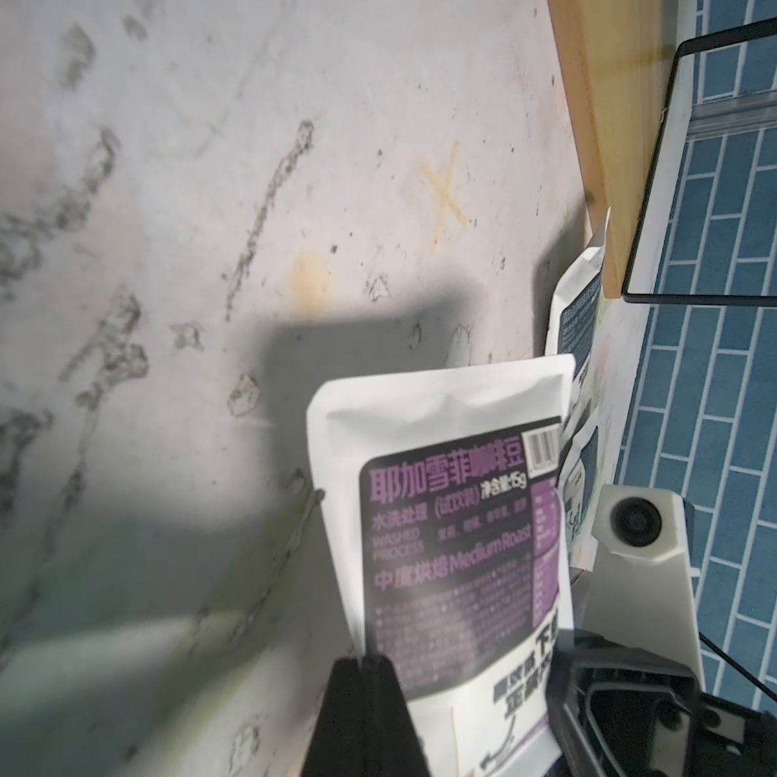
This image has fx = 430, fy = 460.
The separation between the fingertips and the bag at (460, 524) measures 3.9cm.
